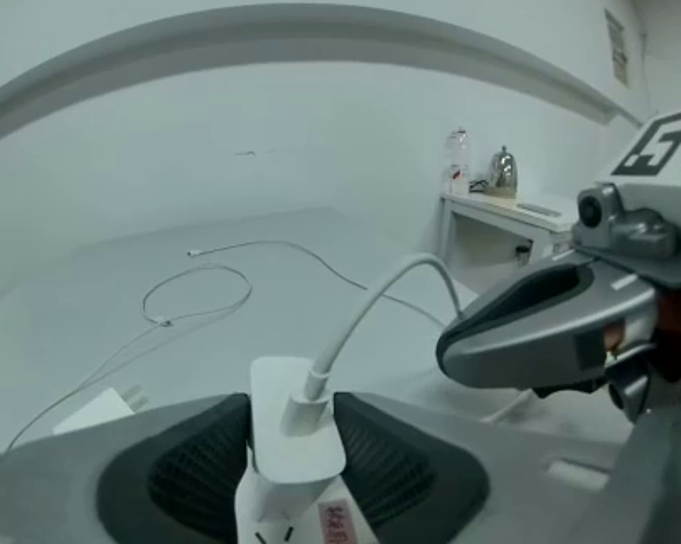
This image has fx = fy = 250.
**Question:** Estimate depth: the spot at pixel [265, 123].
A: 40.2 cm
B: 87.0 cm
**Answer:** B

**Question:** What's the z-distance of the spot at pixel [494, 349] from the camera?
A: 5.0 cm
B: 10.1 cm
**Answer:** B

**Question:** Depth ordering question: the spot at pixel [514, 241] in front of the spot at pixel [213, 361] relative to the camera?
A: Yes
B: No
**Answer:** B

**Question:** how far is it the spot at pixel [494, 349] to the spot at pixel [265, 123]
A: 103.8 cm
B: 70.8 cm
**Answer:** A

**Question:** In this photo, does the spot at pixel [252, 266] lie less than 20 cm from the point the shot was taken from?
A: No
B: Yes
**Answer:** A

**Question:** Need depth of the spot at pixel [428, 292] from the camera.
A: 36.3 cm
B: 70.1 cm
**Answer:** A

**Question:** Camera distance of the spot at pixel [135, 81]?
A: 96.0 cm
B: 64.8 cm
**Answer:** B

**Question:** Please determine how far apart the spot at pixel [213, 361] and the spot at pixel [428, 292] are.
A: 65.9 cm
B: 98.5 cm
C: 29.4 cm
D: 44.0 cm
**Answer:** C

